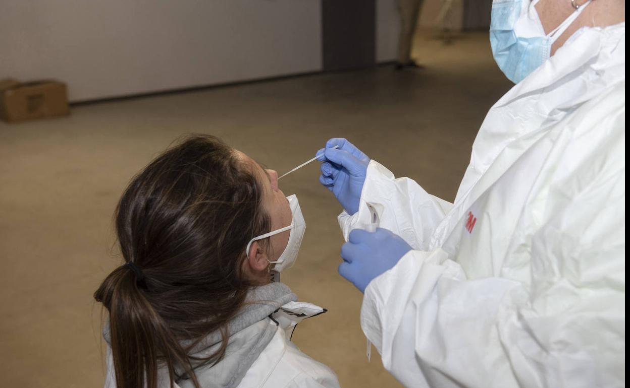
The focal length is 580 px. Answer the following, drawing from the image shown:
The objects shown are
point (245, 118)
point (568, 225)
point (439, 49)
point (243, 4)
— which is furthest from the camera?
point (439, 49)

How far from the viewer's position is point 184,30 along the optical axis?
18.9 ft

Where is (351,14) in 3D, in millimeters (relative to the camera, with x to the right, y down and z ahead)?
(447, -2199, 7043)

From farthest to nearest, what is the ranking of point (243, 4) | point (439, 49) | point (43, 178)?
point (439, 49) → point (243, 4) → point (43, 178)

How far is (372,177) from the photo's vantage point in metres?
1.28

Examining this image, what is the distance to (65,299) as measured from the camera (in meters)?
2.33

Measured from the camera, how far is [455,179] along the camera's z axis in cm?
354

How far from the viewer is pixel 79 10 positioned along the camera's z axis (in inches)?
202

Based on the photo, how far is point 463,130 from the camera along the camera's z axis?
4.61 metres

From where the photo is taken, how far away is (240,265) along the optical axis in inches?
42.6

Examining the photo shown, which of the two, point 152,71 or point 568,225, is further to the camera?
point 152,71

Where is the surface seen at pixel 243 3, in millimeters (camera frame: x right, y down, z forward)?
(-755, -2015, 6094)

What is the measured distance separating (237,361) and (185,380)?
0.36ft

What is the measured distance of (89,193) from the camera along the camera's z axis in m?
3.36

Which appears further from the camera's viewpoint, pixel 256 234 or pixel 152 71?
pixel 152 71

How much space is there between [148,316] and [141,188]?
22cm

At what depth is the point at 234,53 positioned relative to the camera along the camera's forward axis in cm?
618

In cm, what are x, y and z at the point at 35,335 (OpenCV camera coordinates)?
(-103, 52, 211)

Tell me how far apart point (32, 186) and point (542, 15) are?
3.20 meters

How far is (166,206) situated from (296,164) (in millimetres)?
2814

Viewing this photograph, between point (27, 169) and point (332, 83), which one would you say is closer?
point (27, 169)

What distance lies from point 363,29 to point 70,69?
3559mm

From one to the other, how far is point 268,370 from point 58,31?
496cm
